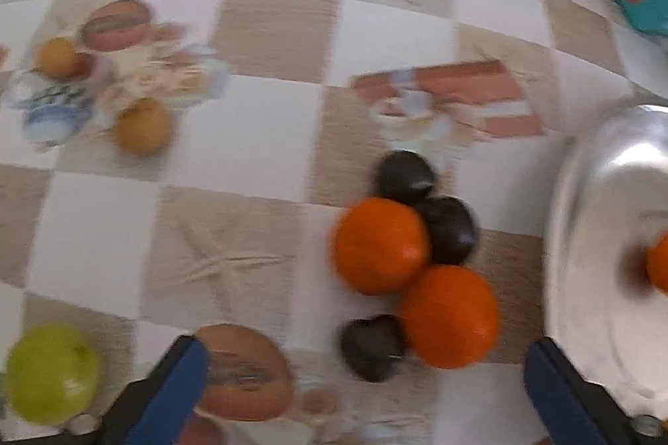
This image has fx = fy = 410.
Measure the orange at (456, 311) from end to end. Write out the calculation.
True size ≈ 3.7 cm
Opposite edges: (416, 352), (486, 282)
Apparent size = √((486 − 416)² + (352 − 282)²) = 99 px
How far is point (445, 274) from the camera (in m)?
0.146
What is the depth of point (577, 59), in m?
0.224
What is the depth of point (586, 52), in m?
0.228
